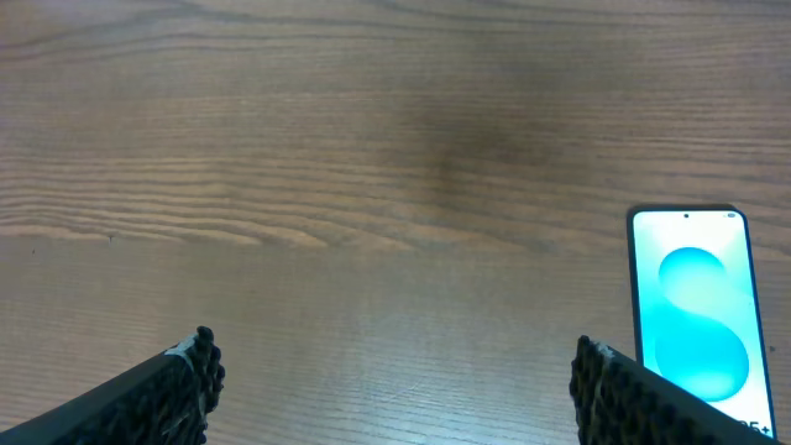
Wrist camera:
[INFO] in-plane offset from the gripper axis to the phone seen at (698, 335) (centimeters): 20 to the right, 11 down
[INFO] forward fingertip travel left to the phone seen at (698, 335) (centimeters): 14
